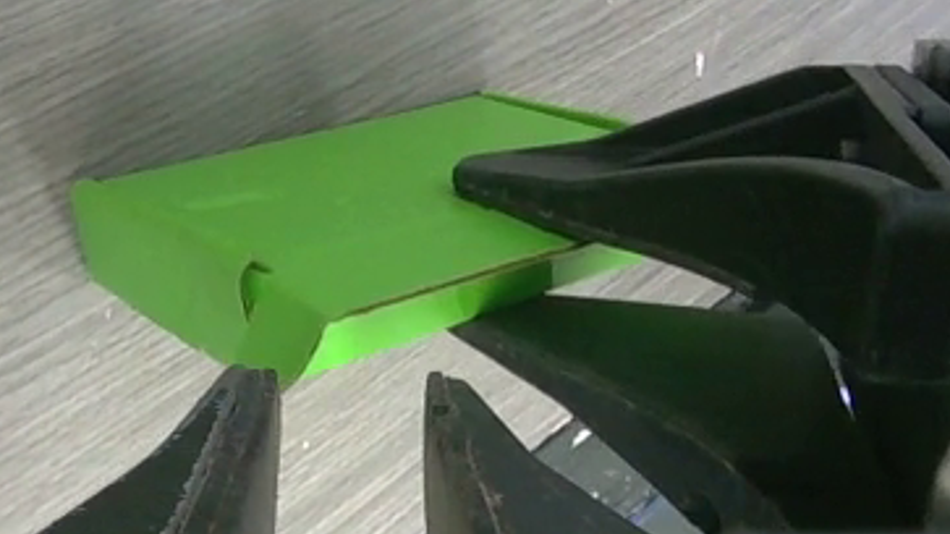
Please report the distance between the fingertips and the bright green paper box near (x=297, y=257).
42 mm
